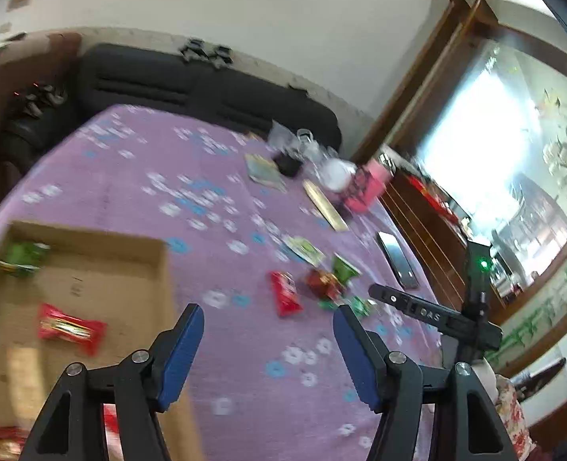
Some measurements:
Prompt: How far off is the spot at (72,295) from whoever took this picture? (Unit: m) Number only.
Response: 0.167

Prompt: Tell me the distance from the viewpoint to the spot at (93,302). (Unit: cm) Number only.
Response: 17.7

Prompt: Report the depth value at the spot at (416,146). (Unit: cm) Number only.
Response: 143.0

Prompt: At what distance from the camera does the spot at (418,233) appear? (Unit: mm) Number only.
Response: 1122

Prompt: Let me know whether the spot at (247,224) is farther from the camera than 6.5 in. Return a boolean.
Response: True

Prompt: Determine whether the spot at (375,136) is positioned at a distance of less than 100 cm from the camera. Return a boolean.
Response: False

